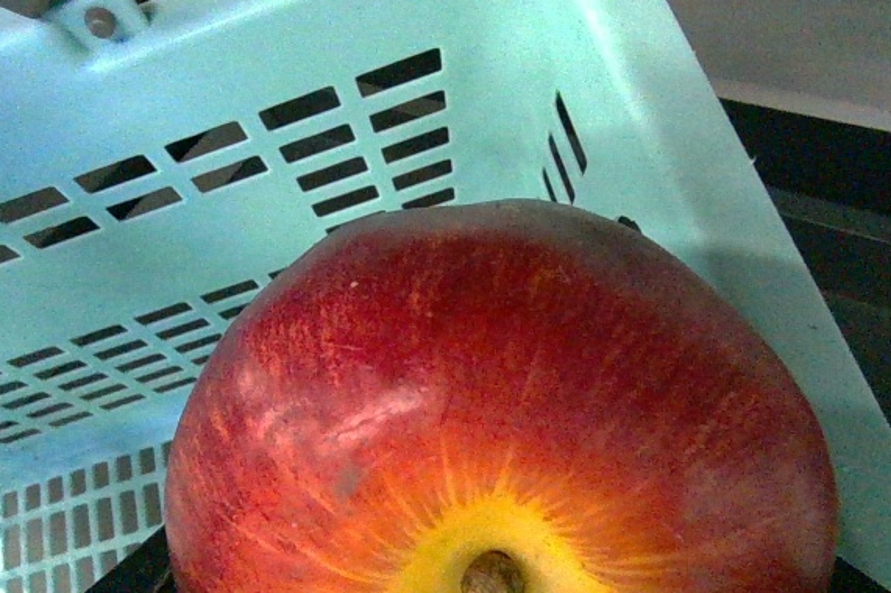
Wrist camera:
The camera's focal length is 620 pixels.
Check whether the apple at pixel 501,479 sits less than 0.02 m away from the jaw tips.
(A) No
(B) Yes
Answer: (A)
